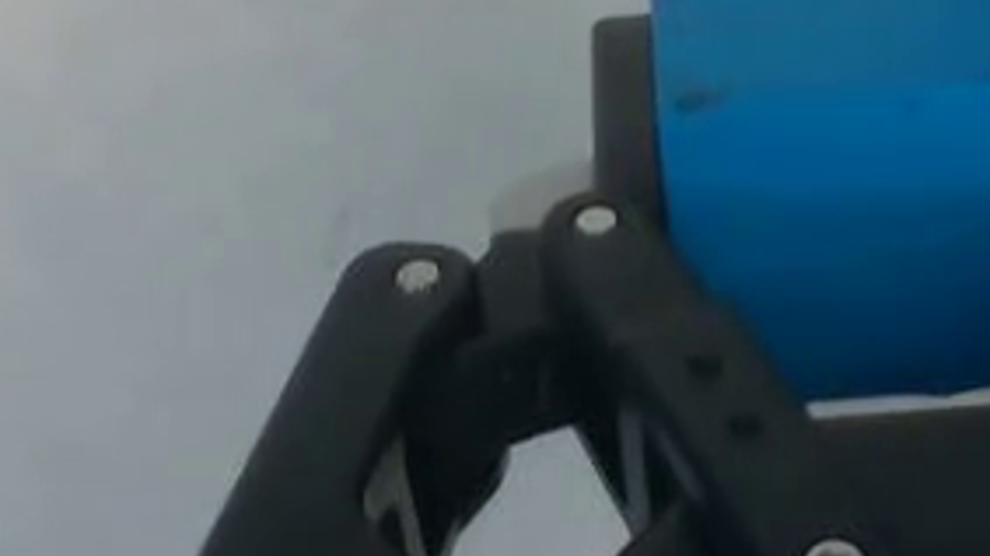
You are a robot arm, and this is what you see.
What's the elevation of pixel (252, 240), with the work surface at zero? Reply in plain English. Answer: It's 0.0 cm up.
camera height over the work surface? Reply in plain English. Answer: It's 39.0 cm up.
